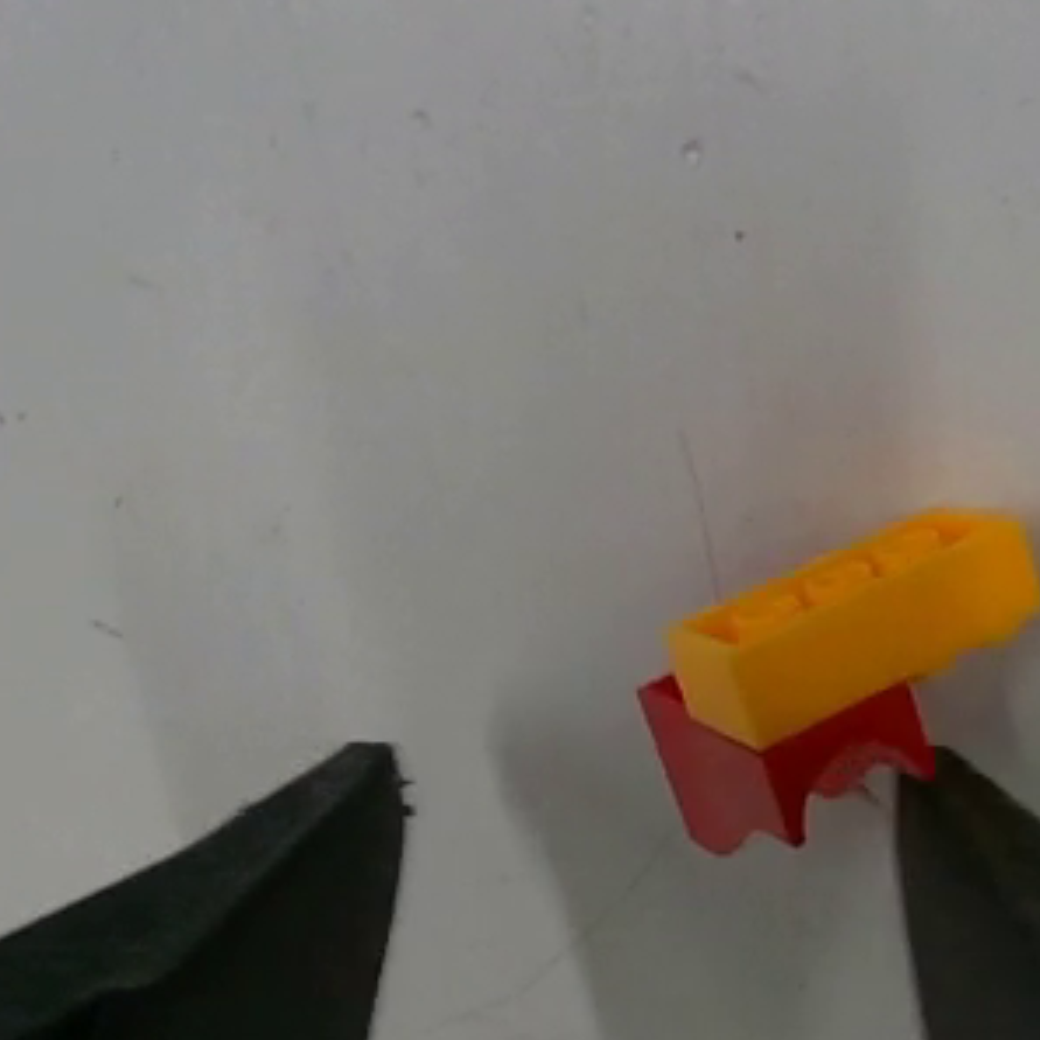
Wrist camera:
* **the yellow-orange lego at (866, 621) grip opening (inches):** 0.6
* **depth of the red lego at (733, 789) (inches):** 5.4
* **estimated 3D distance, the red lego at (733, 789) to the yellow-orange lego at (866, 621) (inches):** 0.9
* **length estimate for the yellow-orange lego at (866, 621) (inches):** 1.4
